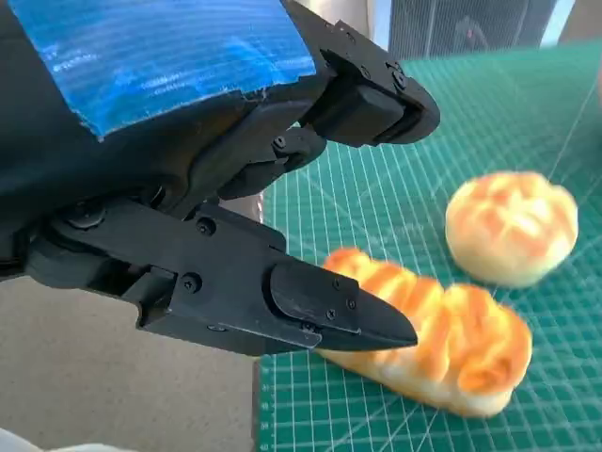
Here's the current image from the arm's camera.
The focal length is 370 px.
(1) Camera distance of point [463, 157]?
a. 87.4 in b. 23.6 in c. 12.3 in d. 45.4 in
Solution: c
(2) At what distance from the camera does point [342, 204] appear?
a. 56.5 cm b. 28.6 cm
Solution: b
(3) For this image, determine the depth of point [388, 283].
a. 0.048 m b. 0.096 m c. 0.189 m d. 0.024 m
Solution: c
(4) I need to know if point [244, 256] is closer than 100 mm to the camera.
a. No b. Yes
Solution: b
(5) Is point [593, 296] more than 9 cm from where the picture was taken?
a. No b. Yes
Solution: b
